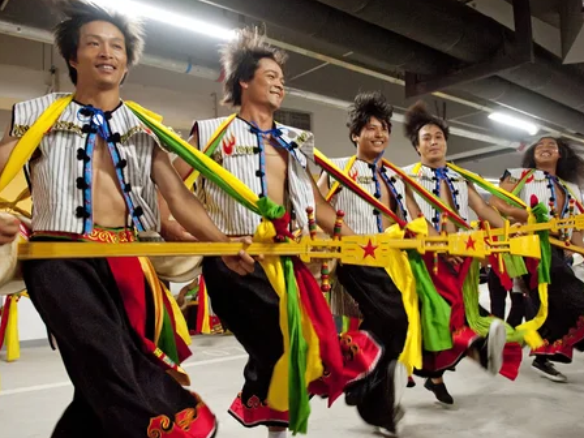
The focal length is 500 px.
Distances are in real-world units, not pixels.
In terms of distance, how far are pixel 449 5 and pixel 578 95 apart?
10.1 ft

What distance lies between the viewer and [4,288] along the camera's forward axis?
1.50m

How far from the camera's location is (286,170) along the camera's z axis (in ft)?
7.36

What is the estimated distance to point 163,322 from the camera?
1.74 metres

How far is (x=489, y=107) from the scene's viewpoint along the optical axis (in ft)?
27.2

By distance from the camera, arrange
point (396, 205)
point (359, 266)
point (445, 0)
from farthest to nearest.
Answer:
1. point (445, 0)
2. point (396, 205)
3. point (359, 266)

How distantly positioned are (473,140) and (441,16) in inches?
289

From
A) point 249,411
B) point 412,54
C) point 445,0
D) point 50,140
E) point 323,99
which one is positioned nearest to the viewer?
point 50,140

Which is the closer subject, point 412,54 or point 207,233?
point 207,233

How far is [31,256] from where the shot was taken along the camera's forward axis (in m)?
1.38

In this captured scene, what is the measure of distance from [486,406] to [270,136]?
215 cm

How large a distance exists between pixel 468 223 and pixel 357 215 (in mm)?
823

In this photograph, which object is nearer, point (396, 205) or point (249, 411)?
point (249, 411)

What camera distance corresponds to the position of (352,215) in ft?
9.60

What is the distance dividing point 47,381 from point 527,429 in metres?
3.55

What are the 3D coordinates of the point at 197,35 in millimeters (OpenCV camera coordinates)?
(-1092, -2111, 5816)

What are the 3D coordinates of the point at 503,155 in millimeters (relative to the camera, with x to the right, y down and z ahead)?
(5291, -1575, 12633)

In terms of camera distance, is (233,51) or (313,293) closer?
(313,293)

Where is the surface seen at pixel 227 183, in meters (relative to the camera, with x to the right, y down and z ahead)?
(-0.22, -0.12, 1.73)

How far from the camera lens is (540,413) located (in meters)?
2.87

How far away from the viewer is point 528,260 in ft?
11.0

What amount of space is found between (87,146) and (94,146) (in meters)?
0.03

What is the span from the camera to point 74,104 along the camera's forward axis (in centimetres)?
165
